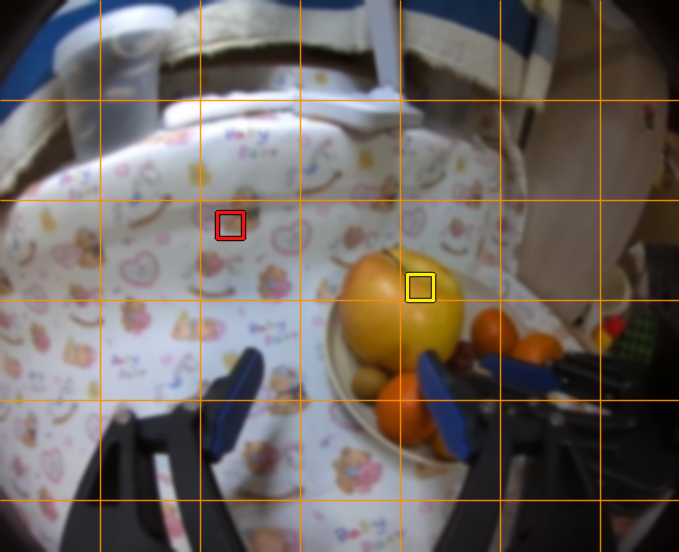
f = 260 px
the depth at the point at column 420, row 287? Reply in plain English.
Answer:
Roughly 14.9 cm from the viewpoint.
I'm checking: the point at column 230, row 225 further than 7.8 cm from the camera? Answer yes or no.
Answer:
Yes
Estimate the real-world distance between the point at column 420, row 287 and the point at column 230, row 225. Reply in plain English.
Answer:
I get 14.4 cm.
